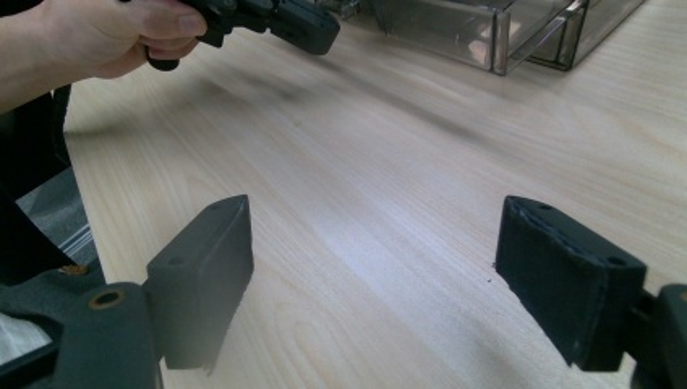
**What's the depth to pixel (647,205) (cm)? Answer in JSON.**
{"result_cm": 14.6}

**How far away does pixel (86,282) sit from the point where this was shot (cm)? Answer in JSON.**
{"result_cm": 28.0}

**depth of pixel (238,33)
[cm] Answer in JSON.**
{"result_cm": 35.4}

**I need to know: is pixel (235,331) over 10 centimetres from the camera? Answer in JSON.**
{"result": true}

